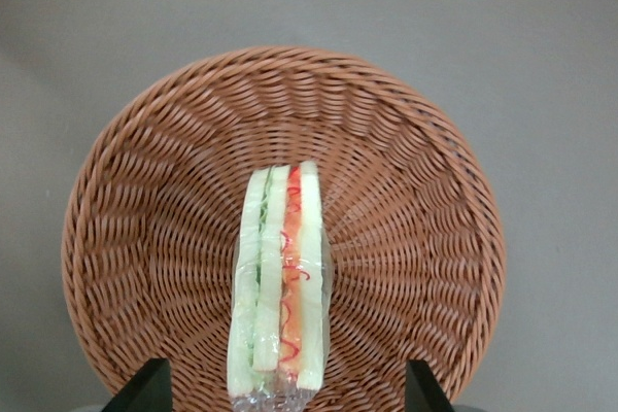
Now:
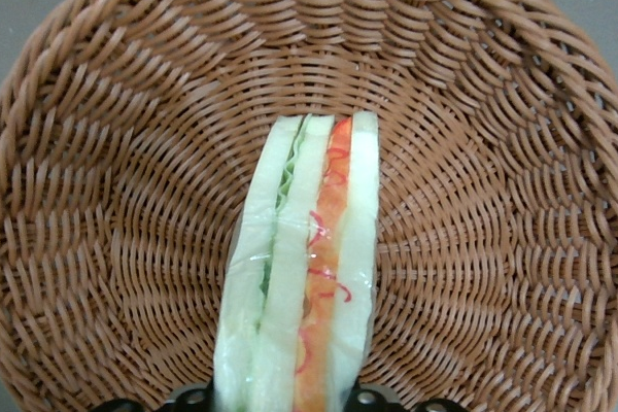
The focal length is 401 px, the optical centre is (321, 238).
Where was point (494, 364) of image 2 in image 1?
[425, 318]
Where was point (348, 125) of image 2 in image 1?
[298, 171]
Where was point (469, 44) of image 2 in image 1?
[370, 112]
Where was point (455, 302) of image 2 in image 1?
[391, 278]
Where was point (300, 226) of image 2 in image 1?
[275, 240]
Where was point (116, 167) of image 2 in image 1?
[148, 212]
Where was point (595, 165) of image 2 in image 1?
[456, 180]
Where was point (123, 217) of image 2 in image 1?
[156, 247]
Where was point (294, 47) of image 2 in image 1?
[260, 120]
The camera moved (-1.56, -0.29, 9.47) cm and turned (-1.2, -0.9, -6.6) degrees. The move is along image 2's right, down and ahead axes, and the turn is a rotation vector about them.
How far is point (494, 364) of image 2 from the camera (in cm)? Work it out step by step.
Match in image 1: (425, 318)
Lens distortion: small
Without the rotation = (425, 318) rotated by (1.2, 0.9, 6.6) degrees = (422, 321)
Parallax in x = 422 - 494 = -72 px
Pixels from centre = 422 - 321 = 101 px
Depth = (focal length * move right - pixels from centre * move ahead) / parallax = (401 * (-1.56) - 101 * 9.47) / (-72) = (-625.56 - 956.47) / (-72) = -1582.03 / (-72) = 22.0 cm
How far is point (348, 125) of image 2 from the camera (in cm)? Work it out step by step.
Match in image 1: (298, 171)
Lens distortion: small
Without the rotation = (298, 171) rotated by (1.2, 0.9, 6.6) degrees = (313, 161)
Parallax in y = 161 - 125 = 36 px
Pixels from centre = 161 - 238 = -77 px
Depth = (focal length * move down - pixels from centre * move ahead) / parallax = (401 * (-0.29) - (-77) * 9.47) / 36 = (-116.29 - (-729.19)) / 36 = 612.9 / 36 = 17.0 cm
